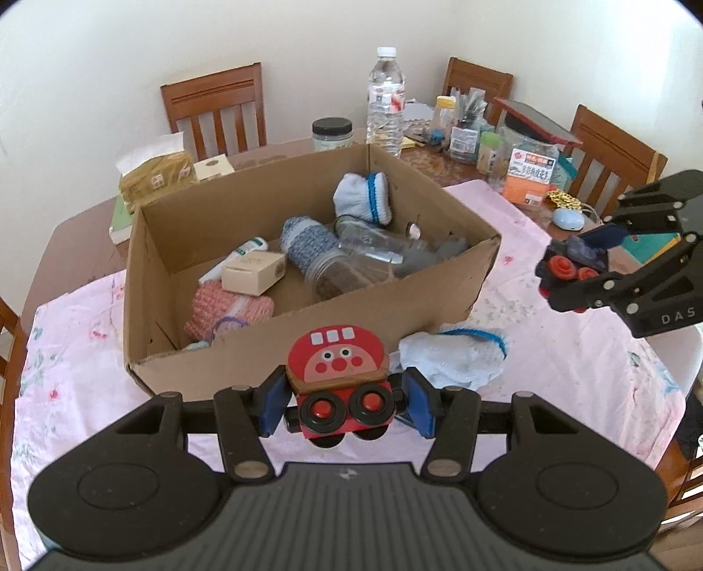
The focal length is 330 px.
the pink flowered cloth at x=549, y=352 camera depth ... 28.6 cm
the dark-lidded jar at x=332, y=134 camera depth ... 50.6 cm
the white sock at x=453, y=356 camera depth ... 23.1 cm
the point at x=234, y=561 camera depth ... 3.5 cm
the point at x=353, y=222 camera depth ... 37.0 cm
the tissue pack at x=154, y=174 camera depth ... 42.2 cm
